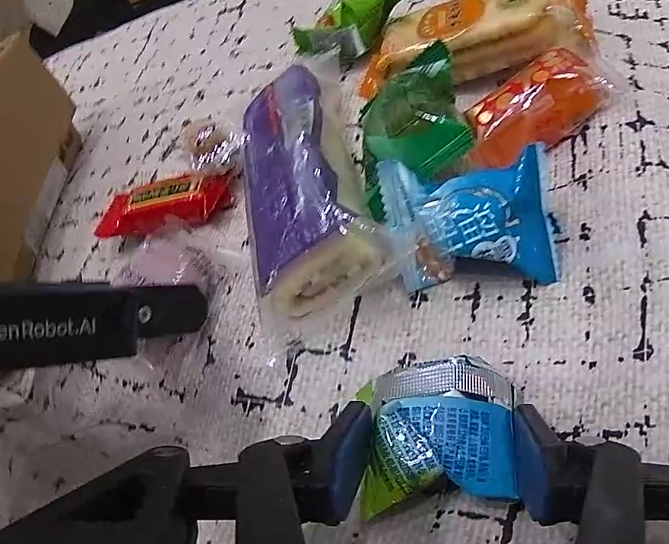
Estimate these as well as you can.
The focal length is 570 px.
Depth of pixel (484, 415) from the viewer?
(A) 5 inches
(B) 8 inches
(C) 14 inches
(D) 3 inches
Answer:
A
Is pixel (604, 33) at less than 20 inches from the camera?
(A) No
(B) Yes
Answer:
B
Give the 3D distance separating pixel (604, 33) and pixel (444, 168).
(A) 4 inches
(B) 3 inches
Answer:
A
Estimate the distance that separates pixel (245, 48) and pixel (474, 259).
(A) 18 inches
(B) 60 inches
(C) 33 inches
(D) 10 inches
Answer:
D
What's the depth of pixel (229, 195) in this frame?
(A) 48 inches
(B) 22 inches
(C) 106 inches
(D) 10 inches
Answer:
D
